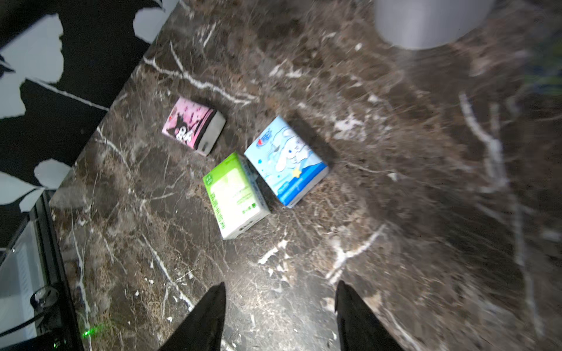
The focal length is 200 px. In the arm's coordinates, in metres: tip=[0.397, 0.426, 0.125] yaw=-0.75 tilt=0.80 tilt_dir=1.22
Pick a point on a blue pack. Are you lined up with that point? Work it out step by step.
Blue pack: at (286, 161)
Going straight down, the gripper lands at: (320, 265)
Error right in the image ≈ -0.022 m
Error up in the image ≈ 0.090 m
Image right, in the arm's axes = (cos(yaw), sin(yaw)) = (cos(-0.75), sin(-0.75)) = (0.732, -0.682)
Image up, in the arm's axes = (-sin(yaw), cos(yaw)) = (0.682, 0.732)
Move = error right * image right + error up * image up = -0.022 * (0.732, -0.682) + 0.090 * (0.682, 0.732) = (0.045, 0.081) m
Target = tip + move = (0.397, 0.426) + (0.045, 0.081) = (0.442, 0.507) m
Distance to move = sqrt(0.045^2 + 0.081^2) = 0.093 m
Lined up (within 0.02 m)? 0.093 >= 0.02, so no
